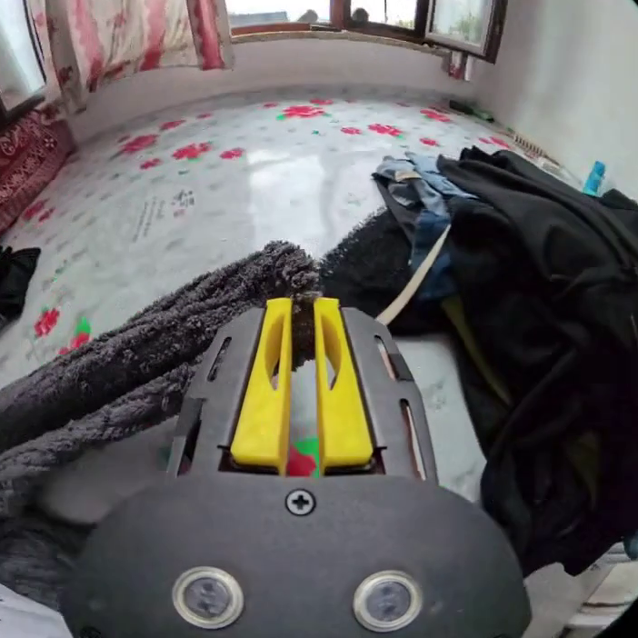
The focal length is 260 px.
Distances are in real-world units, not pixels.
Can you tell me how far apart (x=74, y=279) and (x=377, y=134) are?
1.082 m

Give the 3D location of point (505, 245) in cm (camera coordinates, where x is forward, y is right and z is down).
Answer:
(30.1, 26.7, -9.8)

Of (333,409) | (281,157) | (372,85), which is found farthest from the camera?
(372,85)

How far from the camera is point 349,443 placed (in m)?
0.064

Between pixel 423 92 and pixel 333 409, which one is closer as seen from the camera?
pixel 333 409

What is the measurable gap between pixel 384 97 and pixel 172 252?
5.066ft

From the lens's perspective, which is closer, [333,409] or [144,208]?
[333,409]

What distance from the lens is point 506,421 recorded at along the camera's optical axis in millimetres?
298

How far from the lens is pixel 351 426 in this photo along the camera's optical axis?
0.068 m

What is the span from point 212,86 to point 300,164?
100.2cm

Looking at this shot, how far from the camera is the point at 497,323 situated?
319 mm

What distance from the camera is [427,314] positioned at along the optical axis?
15.42 inches

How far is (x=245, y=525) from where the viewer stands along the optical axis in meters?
0.041

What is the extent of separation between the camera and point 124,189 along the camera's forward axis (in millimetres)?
602

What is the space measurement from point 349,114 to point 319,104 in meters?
0.192

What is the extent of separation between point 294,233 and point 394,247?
204 mm

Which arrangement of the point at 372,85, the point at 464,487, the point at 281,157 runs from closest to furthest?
the point at 464,487
the point at 281,157
the point at 372,85

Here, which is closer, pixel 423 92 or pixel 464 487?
pixel 464 487

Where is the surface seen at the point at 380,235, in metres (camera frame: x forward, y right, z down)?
(0.499, 0.128, -0.168)

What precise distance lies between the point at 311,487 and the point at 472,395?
390 mm

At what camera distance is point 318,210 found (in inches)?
21.44

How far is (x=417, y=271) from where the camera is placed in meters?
0.398

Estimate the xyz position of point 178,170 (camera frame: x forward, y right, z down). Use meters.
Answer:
(0.645, -0.437, -0.470)
